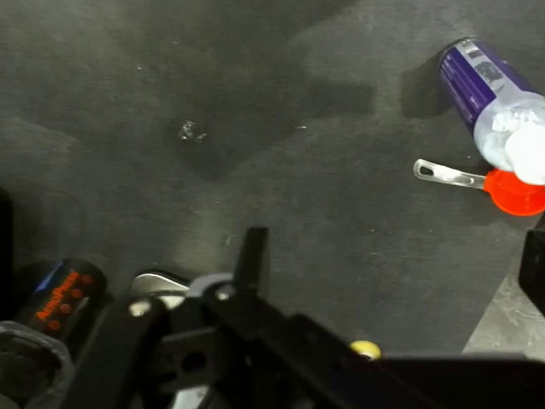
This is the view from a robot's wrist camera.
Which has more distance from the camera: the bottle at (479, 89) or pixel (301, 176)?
pixel (301, 176)
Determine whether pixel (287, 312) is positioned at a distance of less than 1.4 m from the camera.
yes
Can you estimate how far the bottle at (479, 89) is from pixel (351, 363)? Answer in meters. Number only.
0.240
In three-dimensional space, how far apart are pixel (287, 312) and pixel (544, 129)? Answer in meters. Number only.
0.400
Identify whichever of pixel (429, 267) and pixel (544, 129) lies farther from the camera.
pixel (429, 267)
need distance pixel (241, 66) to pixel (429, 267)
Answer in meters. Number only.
0.290
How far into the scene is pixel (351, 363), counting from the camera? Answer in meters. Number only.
0.084
